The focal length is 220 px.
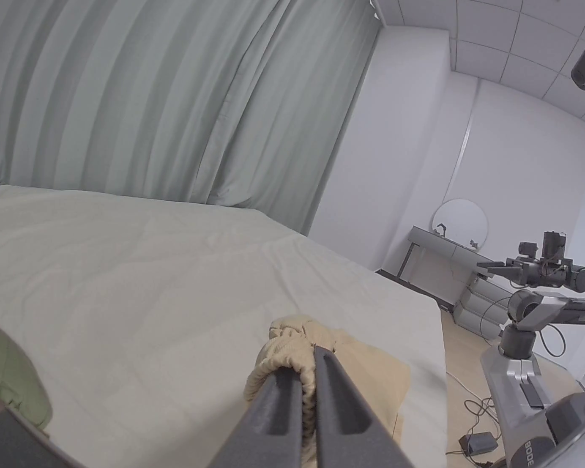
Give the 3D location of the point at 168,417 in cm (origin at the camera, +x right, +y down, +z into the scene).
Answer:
(-16.1, 23.3, 20.7)

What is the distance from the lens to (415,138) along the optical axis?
1.874 m

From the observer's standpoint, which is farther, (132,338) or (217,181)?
(217,181)

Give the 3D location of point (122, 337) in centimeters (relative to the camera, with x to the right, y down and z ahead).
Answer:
(-27.9, 16.7, 28.4)

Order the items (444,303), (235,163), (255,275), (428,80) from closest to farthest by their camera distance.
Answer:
(255,275), (235,163), (428,80), (444,303)

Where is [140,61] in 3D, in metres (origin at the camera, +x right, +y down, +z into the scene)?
(-0.706, -0.786, 0.724)

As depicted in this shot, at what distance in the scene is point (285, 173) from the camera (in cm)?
184.9

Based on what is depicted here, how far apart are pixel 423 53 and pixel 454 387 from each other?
3.013m

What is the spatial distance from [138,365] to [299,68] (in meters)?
1.855

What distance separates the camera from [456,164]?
2.128 m

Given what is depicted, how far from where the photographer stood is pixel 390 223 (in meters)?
2.157

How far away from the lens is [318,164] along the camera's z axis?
6.861 ft

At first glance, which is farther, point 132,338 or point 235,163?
point 235,163

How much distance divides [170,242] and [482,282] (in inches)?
104.48

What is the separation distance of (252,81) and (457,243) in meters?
2.495

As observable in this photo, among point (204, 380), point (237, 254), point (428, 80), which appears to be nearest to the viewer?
point (204, 380)

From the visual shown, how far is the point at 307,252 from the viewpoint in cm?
112.0

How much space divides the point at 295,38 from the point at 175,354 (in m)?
1.845

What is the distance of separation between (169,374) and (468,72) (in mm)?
3703

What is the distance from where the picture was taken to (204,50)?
3.008 ft

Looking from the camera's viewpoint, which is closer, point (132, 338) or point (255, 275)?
point (132, 338)

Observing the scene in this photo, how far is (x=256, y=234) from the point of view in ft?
3.664

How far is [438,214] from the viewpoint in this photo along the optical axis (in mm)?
2263
